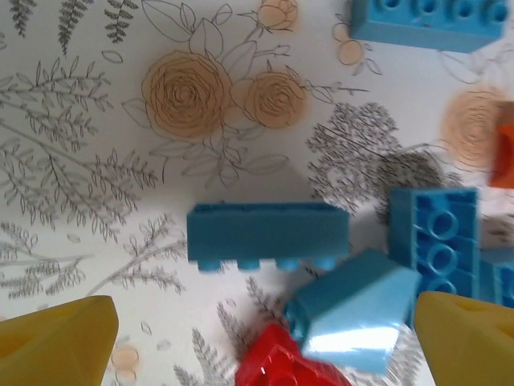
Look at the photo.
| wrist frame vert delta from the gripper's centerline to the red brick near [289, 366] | Down by 5.7 cm. |
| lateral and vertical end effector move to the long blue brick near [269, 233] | Right by 0.2 cm, up by 0.5 cm. |
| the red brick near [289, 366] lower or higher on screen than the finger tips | Lower. |
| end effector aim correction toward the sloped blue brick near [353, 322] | Right by 3.7 cm, down by 3.2 cm. |
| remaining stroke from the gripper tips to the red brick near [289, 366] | 2.1 cm. |
